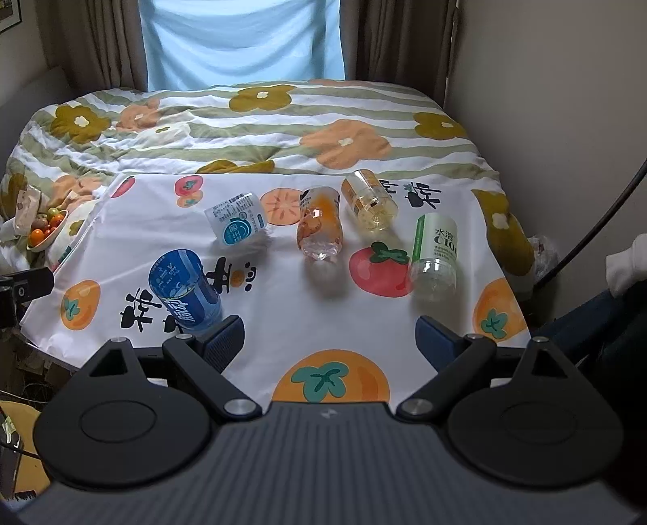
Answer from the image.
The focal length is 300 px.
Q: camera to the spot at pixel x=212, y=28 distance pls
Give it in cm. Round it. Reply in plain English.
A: Its depth is about 121 cm.
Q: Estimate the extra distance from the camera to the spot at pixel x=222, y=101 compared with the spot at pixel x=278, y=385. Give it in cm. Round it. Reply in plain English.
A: The spot at pixel x=222, y=101 sits 80 cm further back.
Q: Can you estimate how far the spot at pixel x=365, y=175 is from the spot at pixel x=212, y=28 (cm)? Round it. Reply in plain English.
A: I get 147 cm.
